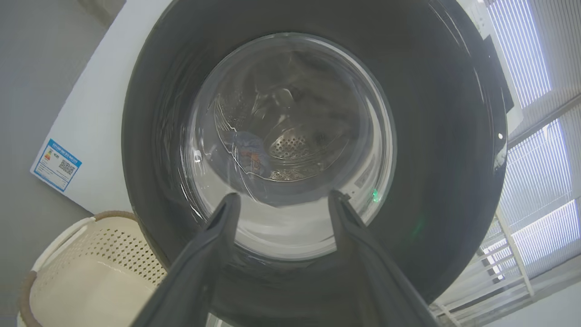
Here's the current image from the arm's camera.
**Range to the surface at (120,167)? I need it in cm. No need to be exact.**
39 cm

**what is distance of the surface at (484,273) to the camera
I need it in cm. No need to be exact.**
147 cm

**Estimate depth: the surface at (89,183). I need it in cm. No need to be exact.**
41 cm

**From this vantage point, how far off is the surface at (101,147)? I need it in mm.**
376 mm

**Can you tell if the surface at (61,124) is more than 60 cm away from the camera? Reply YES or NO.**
NO

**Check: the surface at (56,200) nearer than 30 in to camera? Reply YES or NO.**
YES

